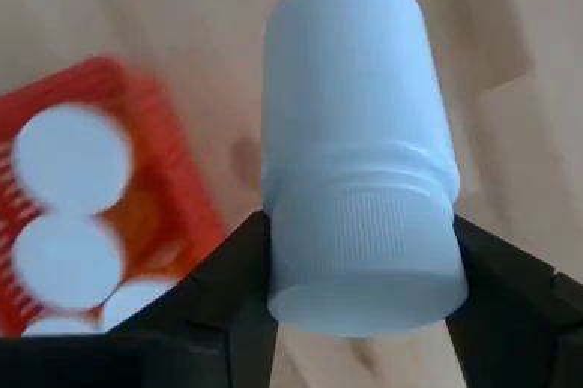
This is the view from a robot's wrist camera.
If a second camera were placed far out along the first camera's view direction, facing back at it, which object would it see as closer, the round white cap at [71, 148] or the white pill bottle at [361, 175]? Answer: the round white cap
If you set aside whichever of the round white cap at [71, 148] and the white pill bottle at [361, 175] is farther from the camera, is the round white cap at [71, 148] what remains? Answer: no
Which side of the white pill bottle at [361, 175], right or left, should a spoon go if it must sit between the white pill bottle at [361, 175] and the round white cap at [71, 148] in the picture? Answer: left
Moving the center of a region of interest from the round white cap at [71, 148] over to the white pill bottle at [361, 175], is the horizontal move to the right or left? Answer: right
